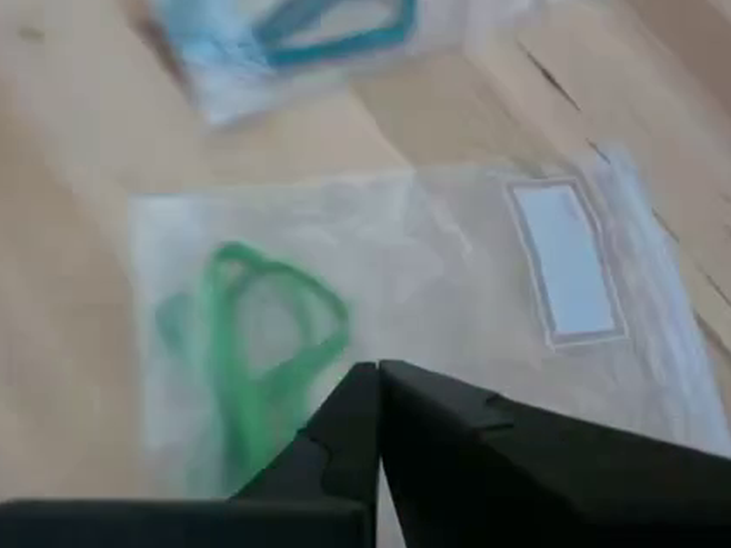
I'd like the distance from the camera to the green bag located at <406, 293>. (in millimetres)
around 169 millimetres
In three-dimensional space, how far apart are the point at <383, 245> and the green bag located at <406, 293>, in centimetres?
around 1.6 centimetres
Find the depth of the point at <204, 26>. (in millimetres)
around 184 millimetres
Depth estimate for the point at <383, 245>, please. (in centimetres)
around 17.2 centimetres
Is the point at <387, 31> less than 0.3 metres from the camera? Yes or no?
yes
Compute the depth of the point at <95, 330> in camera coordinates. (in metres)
around 0.153 metres
